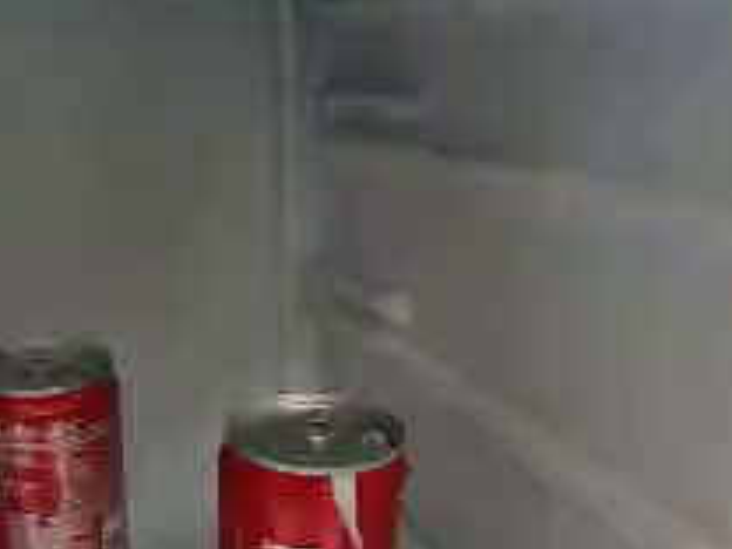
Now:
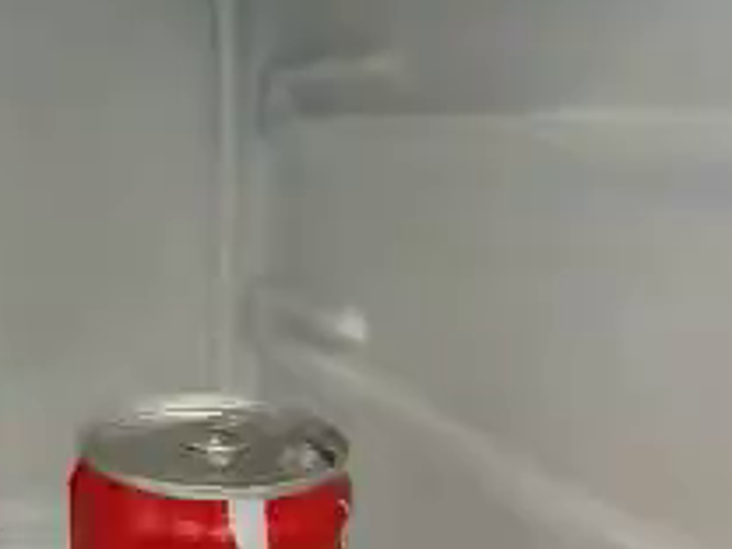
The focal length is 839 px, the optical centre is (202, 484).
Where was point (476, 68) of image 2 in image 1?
[492, 126]
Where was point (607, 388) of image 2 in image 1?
[584, 377]
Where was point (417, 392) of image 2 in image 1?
[449, 366]
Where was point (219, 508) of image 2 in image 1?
[325, 480]
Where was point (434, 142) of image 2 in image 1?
[460, 176]
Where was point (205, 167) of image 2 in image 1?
[268, 168]
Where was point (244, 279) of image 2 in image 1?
[303, 260]
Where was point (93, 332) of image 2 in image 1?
[179, 311]
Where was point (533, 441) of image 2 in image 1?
[534, 410]
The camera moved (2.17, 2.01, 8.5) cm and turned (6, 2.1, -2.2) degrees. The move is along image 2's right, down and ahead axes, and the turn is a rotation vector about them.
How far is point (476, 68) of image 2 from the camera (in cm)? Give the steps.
Match in image 1: (492, 126)
Lens distortion: small
Corrected for the turn = (492, 126) rotated by (-6, -2.1, 2.2) degrees = (459, 239)
Disparity in y = 239 - 68 = 171 px
Pixels from centre = 239 - 484 = -245 px
Depth = (focal length * move down - pixels from centre * move ahead) / disparity = (839 * 2.01 - (-245) * 8.5) / 171 = (1686.39 - (-2082.5)) / 171 = 3768.89 / 171 = 22.0 cm
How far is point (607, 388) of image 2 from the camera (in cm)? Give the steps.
Match in image 1: (584, 377)
Lens distortion: small
Corrected for the turn = (584, 377) rotated by (-6, -2.1, 2.2) degrees = (547, 480)
Disparity in y = 480 - 388 = 92 px
Pixels from centre = 480 - 484 = -4 px
Depth = (focal length * move down - pixels from centre * move ahead) / disparity = (839 * 2.01 - (-4) * 8.5) / 92 = (1686.39 - (-34)) / 92 = 1720.39 / 92 = 18.7 cm
